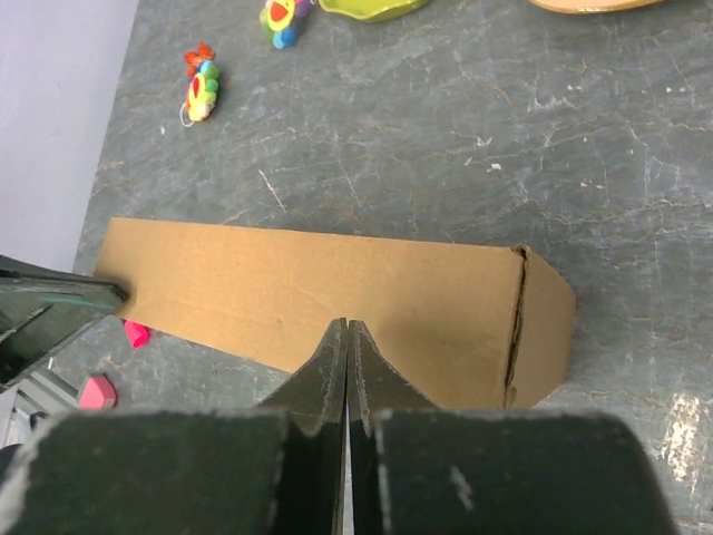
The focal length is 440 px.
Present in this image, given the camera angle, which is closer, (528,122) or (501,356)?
(501,356)

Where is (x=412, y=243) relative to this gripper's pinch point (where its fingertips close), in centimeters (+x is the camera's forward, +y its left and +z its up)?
(1.7, -2.4, 3.0)

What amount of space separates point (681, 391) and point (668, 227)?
3.97 inches

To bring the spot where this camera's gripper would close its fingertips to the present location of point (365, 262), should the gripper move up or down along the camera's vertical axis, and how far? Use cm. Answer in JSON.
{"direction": "up", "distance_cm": 2.3}

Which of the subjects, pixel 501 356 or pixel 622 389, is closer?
pixel 501 356

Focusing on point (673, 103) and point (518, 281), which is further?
point (673, 103)

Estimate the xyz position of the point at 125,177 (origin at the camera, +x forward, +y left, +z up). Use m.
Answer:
(0.611, 0.324, 0.128)

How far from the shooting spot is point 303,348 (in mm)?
181

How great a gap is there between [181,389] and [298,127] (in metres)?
0.316

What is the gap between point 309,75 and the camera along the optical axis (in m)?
0.454

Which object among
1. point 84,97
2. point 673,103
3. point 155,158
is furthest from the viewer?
point 84,97

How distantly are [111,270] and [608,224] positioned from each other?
0.324 metres

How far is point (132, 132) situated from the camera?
2.032ft

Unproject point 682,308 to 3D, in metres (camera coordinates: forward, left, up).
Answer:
(0.264, -0.201, -0.024)

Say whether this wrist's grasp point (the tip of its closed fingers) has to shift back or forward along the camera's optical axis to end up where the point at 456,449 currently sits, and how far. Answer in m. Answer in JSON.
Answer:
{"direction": "back", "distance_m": 0.117}

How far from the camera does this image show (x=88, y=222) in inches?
25.50

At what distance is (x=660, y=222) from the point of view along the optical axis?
0.276 m

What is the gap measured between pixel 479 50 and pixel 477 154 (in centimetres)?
9.0

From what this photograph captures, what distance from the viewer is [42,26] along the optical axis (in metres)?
0.624

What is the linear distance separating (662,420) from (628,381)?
27mm

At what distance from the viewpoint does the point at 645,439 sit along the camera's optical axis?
264mm

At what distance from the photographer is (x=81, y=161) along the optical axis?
0.693m

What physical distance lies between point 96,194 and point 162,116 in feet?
0.556

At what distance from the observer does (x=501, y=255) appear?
5.80 inches

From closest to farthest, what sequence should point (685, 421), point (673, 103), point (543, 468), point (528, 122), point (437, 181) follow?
1. point (543, 468)
2. point (685, 421)
3. point (673, 103)
4. point (528, 122)
5. point (437, 181)

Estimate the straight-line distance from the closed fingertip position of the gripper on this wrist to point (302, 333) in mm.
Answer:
40

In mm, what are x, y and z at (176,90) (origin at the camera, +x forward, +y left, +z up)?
(575, 237, 237)
